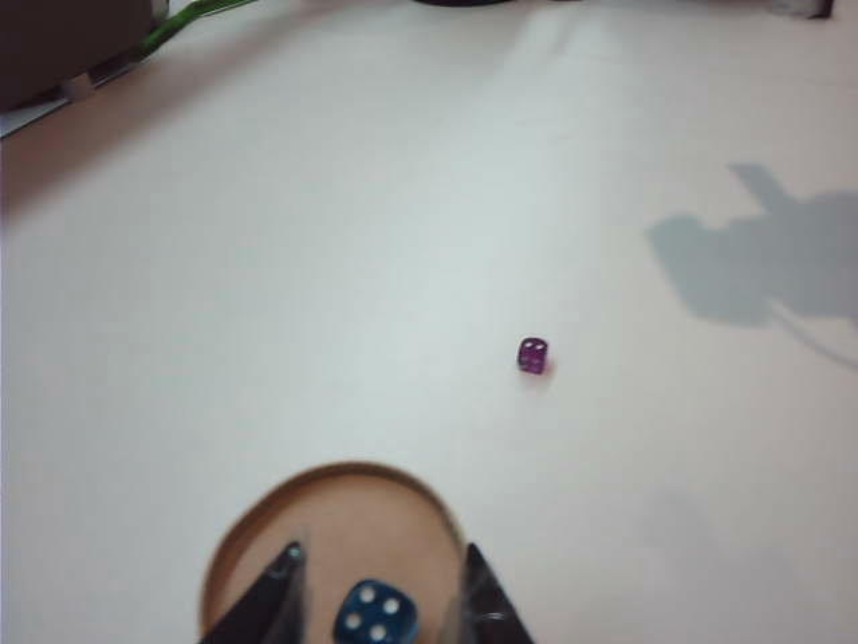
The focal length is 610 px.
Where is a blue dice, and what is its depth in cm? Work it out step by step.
Pixel: (377, 613)
Opposite edges: (339, 611), (416, 611)
Size in the image = 416 - 339 = 77 px
Real size ≈ 1.4 cm
Depth = focal length · real size / size in the image = 610 · 1.4 / 77 = 11.1 cm
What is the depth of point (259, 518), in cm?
13.2
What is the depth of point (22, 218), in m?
0.393
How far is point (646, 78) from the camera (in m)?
0.491
